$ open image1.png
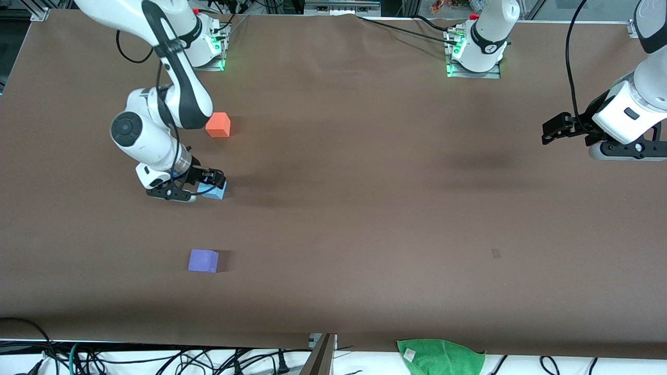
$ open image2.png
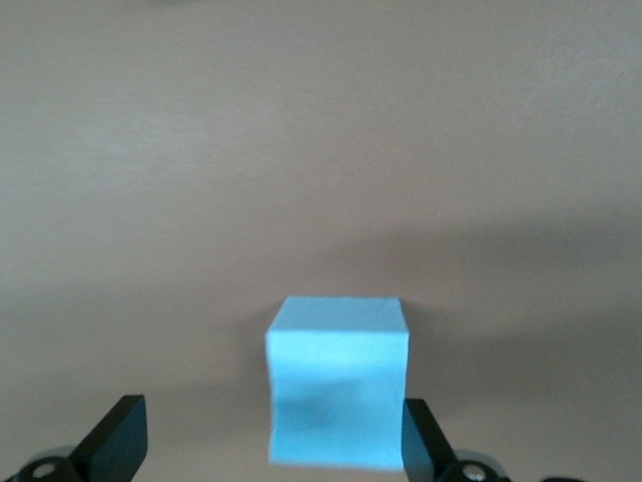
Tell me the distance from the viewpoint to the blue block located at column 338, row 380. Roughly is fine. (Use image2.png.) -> around 19 centimetres
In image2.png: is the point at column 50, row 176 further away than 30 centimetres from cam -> nope
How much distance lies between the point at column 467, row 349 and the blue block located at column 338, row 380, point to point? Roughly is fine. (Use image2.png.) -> around 9 centimetres
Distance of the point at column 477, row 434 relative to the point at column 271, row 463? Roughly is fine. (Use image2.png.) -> around 12 centimetres
